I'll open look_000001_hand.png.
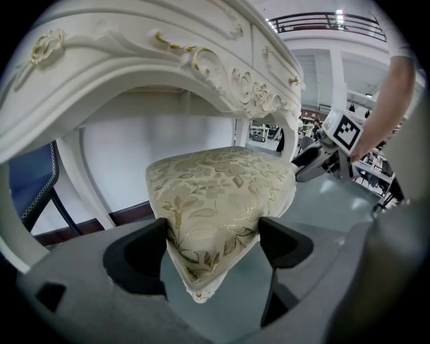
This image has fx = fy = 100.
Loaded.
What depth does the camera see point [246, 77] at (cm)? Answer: 11.7
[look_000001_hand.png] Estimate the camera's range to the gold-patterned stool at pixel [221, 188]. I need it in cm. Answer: 10.8
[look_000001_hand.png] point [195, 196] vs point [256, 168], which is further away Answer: point [256, 168]
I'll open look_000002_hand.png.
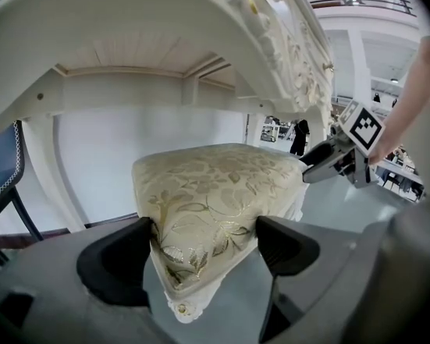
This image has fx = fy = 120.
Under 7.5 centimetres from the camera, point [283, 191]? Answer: No
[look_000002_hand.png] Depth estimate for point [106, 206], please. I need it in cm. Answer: 34.3
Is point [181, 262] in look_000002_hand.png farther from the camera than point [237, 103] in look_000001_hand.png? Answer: No
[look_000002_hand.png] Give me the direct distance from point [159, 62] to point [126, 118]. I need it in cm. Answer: 20.5
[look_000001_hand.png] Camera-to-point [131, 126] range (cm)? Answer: 32.5
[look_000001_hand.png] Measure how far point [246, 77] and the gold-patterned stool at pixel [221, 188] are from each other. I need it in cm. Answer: 16.4
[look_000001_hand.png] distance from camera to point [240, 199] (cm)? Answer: 9.8
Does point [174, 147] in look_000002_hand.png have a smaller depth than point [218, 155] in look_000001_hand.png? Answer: No
